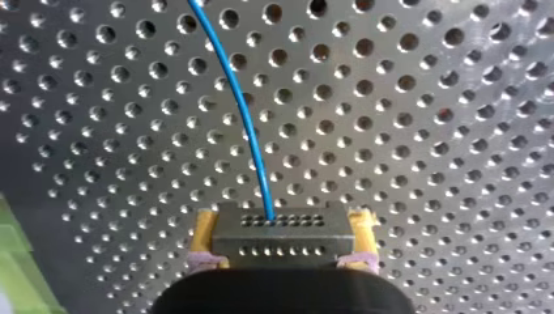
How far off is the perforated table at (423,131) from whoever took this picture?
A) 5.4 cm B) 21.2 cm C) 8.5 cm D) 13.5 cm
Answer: B)
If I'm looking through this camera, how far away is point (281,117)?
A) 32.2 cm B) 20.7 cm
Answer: B)
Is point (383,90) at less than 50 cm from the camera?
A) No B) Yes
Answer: B)
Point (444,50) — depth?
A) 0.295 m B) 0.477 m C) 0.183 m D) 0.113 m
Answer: C)
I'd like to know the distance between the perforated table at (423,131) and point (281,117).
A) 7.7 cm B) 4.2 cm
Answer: A)
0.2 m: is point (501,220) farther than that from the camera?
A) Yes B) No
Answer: A)
